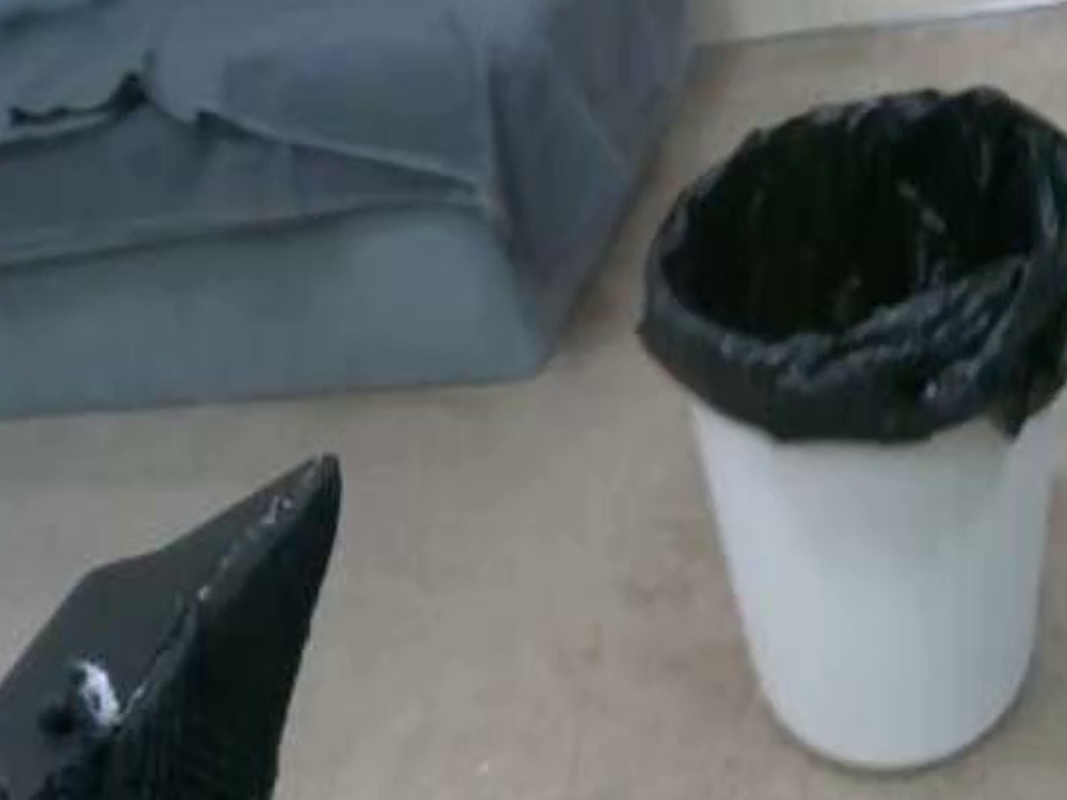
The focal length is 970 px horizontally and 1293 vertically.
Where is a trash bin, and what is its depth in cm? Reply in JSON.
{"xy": [903, 510], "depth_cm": 51.5}
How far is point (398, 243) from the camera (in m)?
1.011
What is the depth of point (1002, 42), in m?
1.329
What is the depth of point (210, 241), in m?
1.075
